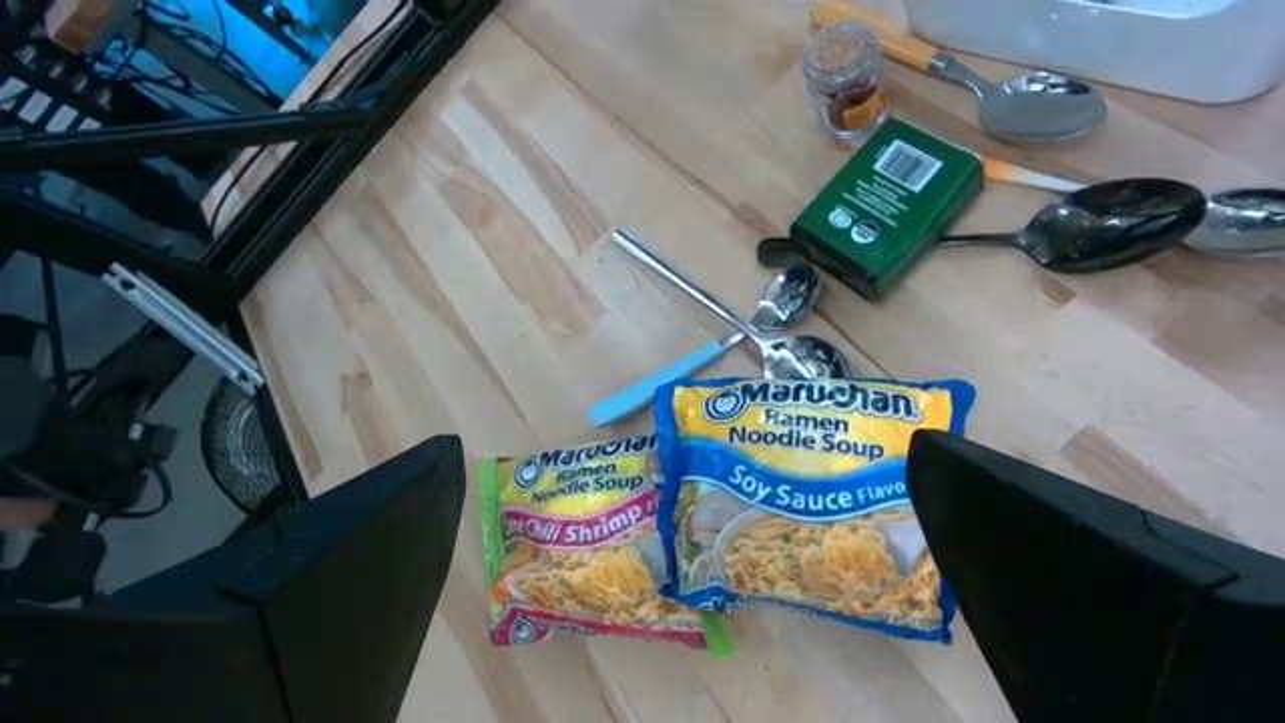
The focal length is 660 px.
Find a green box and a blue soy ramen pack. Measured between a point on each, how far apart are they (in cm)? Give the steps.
Green box: pixel (904, 189), depth ≈ 32.8 cm
Blue soy ramen pack: pixel (792, 531), depth ≈ 28.8 cm
Offset in the image plane ≈ 17.4 cm
Depth offset = 32.8 - 28.8 = 4.0 cm
Distance = √(offset in the image plane² + depth offset²) = √(17.4² + 4.0²) = 17.9 cm
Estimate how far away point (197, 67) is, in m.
1.395
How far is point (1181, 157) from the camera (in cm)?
30.4
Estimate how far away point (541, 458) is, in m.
0.381
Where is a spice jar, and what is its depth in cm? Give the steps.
Pixel: (840, 57)
Edges: (809, 86), (881, 77)
Apparent size = √((881 - 809)² + (86 - 77)²) = 73 px
Physical size ≈ 3.8 cm
Depth = focal length · physical size / apparent size = 660 · 3.8 / 73 = 34.4 cm
